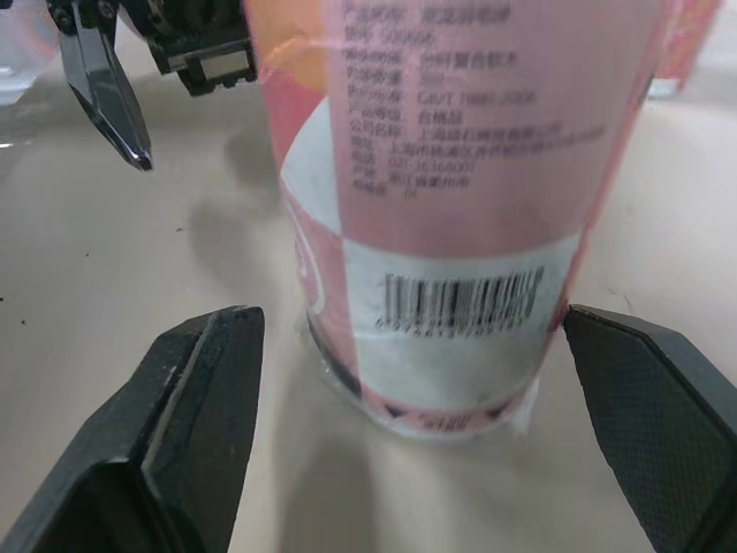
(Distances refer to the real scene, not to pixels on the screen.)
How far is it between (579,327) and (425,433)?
0.040 meters

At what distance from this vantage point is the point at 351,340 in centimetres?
8.8

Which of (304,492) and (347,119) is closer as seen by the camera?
(347,119)

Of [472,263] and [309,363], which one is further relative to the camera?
[309,363]

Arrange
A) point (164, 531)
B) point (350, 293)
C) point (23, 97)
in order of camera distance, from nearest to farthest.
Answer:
point (164, 531) → point (350, 293) → point (23, 97)

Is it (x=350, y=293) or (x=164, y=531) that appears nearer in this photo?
(x=164, y=531)

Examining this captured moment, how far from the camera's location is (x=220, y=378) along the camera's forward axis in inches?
2.74

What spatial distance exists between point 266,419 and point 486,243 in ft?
0.229

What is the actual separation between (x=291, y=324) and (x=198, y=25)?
12.7 centimetres

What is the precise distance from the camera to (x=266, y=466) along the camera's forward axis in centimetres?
9.8

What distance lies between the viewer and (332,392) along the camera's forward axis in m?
0.111

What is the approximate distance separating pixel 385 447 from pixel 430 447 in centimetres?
1.0

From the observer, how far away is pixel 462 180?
0.060 meters

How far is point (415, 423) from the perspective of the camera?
98 mm

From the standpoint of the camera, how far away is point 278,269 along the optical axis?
0.143 metres

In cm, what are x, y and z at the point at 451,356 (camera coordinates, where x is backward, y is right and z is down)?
(-8.0, 1.5, 1.4)

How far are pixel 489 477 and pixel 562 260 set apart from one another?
50 millimetres

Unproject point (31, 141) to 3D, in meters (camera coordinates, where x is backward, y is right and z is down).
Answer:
(-0.203, -0.155, -0.063)

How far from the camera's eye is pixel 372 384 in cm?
9.4

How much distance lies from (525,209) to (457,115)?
17 mm

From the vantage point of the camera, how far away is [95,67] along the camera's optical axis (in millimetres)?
142

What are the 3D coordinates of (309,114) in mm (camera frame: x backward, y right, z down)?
(-63, -9, -23)

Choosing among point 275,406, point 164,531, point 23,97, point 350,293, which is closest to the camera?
point 164,531
